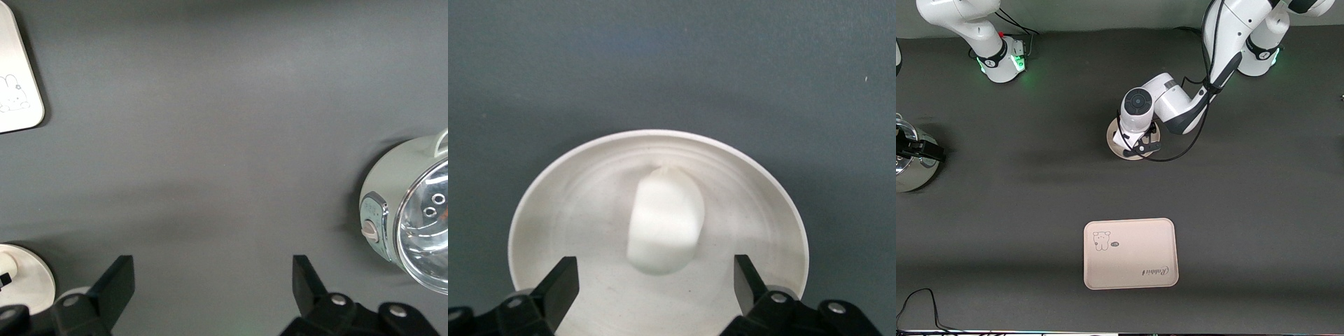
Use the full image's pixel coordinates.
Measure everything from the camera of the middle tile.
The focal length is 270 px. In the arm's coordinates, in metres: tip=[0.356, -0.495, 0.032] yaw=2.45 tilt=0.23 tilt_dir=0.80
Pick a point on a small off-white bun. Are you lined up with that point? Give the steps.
Small off-white bun: pixel (665, 223)
Spot straight below the gripper: (660, 248)
Error right in the image: about 0.004 m
Error up in the image: about 0.019 m
Image right, in the arm's axes = (cos(yaw), sin(yaw)) = (cos(2.45), sin(2.45)) = (-0.770, 0.638)
Image up, in the arm's axes = (-sin(yaw), cos(yaw)) = (-0.638, -0.770)
Move = error right * image right + error up * image up = 0.004 * (-0.770, 0.638) + 0.019 * (-0.638, -0.770) = (-0.015, -0.012) m
Goal = tip + move = (0.356, -0.495) + (-0.015, -0.012) = (0.341, -0.507) m
Length of the move = sqrt((-0.015)^2 + (-0.012)^2) = 0.019 m
Lined up (within 0.02 m)? 0.019 < 0.02, so yes
